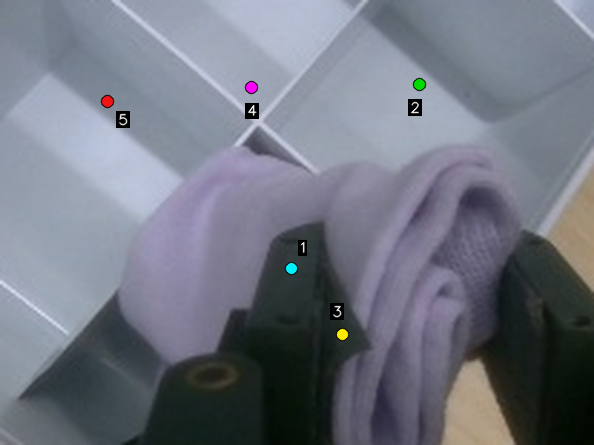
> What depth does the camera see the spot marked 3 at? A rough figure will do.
About 3 inches from the camera.
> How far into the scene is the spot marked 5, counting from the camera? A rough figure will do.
7 inches.
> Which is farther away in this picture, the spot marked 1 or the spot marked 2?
The spot marked 2 is further away.
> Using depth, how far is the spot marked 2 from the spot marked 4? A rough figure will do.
~2 inches
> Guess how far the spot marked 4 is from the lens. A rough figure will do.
Approximately 8 inches.
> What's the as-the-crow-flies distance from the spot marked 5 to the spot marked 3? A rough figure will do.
Just about 5 inches.
